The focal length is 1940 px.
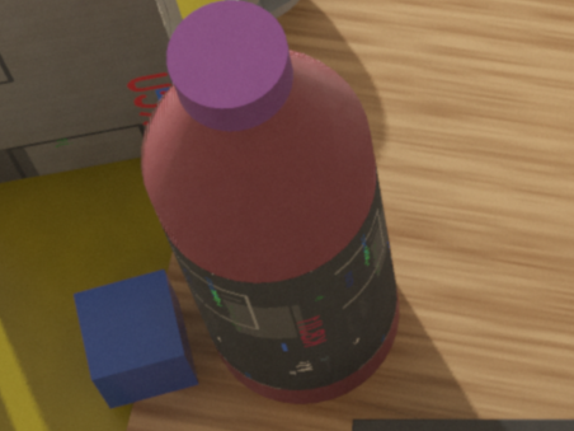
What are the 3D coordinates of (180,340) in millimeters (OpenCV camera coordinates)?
(-33, 39, 617)

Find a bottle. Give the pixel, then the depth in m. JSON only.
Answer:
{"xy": [272, 206], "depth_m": 0.507}

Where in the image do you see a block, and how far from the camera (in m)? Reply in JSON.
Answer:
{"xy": [135, 338], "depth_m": 0.619}

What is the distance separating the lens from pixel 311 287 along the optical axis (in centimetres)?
54.5

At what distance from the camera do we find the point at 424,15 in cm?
68.7

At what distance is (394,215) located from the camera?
658 mm

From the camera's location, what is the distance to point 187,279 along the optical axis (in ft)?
1.873

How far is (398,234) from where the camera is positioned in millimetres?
655

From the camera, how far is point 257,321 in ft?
1.851

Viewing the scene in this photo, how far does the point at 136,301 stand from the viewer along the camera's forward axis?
62.4 centimetres

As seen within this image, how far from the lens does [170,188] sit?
0.516m
